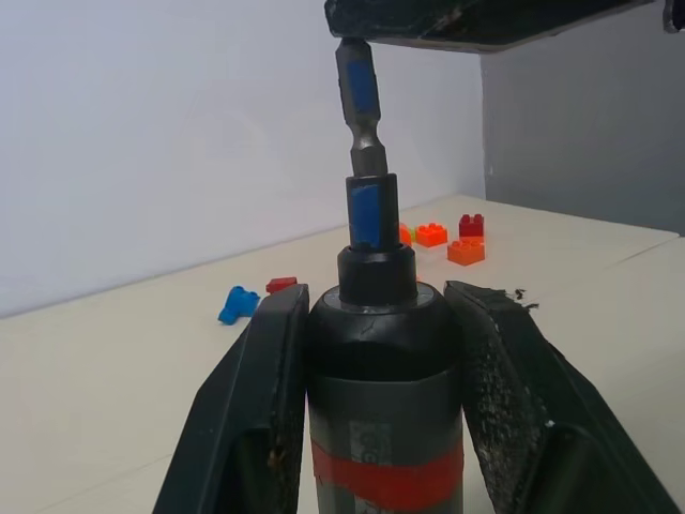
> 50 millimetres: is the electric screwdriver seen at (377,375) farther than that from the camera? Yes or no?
Yes
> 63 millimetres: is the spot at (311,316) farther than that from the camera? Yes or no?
Yes
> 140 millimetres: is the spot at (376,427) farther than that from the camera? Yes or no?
No
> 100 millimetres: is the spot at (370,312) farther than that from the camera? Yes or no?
No
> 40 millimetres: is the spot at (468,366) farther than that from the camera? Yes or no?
Yes
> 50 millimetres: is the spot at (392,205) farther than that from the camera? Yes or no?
Yes
